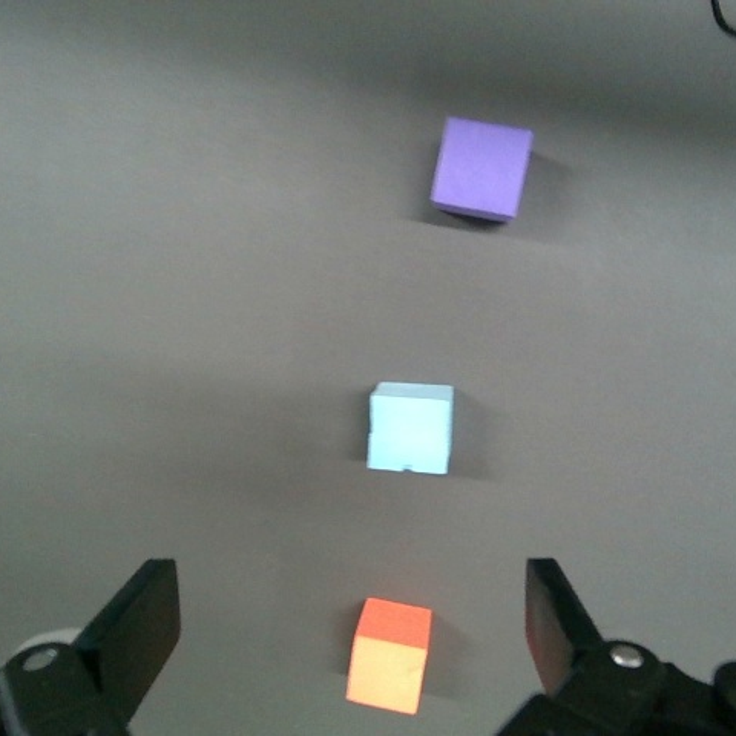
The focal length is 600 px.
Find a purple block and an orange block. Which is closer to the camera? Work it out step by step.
Purple block: pixel (483, 160), depth: about 42.8 cm
Orange block: pixel (391, 644), depth: about 49.2 cm
Depths: 42.8 < 49.2
Closer: purple block
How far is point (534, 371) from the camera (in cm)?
50.0
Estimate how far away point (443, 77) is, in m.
0.474
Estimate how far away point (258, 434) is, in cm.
54.3
